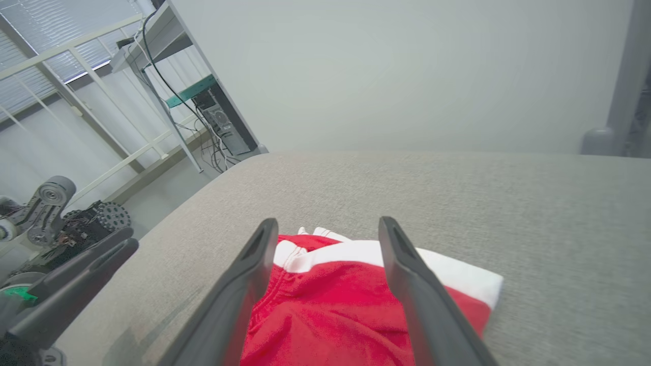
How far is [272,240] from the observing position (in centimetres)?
9.8

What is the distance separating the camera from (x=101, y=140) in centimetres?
207.1

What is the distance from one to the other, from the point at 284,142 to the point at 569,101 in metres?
0.768

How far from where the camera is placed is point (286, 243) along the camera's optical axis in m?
0.189

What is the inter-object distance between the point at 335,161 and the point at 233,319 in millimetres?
346

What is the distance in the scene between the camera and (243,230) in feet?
1.053

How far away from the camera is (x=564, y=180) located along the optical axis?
7.93 inches

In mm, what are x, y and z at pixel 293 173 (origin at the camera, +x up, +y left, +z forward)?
(46, 49, 408)

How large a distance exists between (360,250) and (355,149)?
624 mm

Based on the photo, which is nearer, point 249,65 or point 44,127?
point 249,65

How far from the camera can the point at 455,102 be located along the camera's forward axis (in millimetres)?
505

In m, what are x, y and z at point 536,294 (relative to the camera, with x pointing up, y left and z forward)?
(-0.054, -0.125, 0.142)

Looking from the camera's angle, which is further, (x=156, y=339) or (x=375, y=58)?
(x=375, y=58)

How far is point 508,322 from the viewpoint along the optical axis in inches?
5.40

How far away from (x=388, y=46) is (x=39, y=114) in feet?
7.683

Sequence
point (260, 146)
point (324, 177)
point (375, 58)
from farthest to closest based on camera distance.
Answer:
point (260, 146) → point (375, 58) → point (324, 177)

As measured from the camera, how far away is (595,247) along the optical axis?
0.150m

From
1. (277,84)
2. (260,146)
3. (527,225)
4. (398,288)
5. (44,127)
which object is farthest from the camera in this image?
(44,127)

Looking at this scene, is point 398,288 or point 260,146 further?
point 260,146

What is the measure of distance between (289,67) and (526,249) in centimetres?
70.3

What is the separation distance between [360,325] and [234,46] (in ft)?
2.869

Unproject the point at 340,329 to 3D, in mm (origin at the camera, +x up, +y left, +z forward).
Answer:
(-65, -9, 127)

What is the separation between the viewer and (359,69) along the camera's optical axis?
1.905 ft
